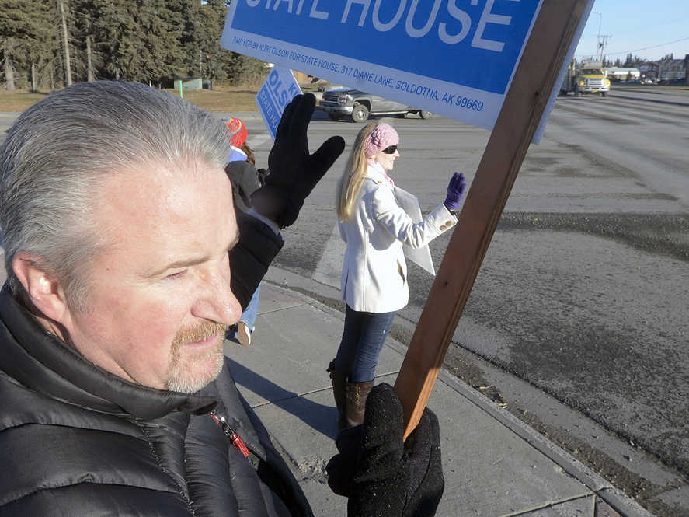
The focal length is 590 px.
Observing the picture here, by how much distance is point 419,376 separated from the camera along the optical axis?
1311mm

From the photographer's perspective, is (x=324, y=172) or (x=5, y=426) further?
(x=324, y=172)

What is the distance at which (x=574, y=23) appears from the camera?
1.00m

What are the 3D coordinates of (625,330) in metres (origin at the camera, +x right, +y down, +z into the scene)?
(2.50, 0.63, 5.21)

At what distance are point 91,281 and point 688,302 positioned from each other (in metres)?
6.25

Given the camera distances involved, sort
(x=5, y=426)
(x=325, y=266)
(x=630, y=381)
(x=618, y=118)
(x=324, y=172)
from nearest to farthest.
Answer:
(x=5, y=426) → (x=324, y=172) → (x=630, y=381) → (x=325, y=266) → (x=618, y=118)

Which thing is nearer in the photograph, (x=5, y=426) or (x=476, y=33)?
(x=5, y=426)

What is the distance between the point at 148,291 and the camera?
1.07 metres

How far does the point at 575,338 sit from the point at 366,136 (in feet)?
9.12

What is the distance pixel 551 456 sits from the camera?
3.43 meters

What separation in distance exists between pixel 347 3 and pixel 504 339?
402 cm

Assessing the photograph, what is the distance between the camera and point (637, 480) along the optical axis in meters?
3.34

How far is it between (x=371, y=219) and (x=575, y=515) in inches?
74.9

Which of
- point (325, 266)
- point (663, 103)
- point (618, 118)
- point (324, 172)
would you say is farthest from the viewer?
point (663, 103)

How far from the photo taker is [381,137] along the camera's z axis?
3496 mm

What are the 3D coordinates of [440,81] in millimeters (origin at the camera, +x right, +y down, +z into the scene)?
(206, -383, 1268)

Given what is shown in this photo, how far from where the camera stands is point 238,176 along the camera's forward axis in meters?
3.99

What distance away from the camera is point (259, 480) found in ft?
4.51

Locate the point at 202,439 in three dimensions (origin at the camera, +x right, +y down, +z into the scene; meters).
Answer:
(-0.30, 0.38, 1.24)

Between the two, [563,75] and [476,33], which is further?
[476,33]

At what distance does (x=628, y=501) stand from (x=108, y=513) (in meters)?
3.01

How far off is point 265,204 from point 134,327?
0.86m

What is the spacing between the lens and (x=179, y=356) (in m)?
1.15
